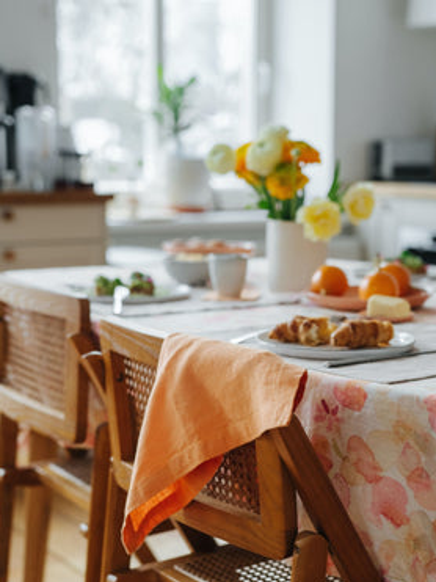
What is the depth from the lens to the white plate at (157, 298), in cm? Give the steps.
Edge pixels: (90, 299), (191, 292)
True size across the line of sight: about 21.3 cm
Size in pixels = sqrt((191 - 90)^2 + (299 - 292)^2) = 101 px
Focal length: about 990 px
Depth = focal length * true size / size in pixels = 990 * 21.3 / 101 = 208.8 cm
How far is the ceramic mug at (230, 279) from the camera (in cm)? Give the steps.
Edge pixels: (228, 253), (228, 299)
True size across the line of sight: about 9.8 cm
Size in pixels = 299 - 253 = 46 px
Depth = focal length * true size / size in pixels = 990 * 9.8 / 46 = 210.9 cm
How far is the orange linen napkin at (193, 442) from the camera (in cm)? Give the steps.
Edge pixels: (186, 335), (130, 554)
True size across the line of sight: about 28.9 cm
Size in pixels = sqrt((186 - 130)^2 + (554 - 335)^2) = 226 px
Depth = focal length * true size / size in pixels = 990 * 28.9 / 226 = 126.6 cm
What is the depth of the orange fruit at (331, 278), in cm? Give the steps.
Edge pixels: (310, 284), (348, 284)
True size across the line of sight: about 7.9 cm
Size in pixels = 348 - 310 = 38 px
Depth = focal length * true size / size in pixels = 990 * 7.9 / 38 = 205.8 cm
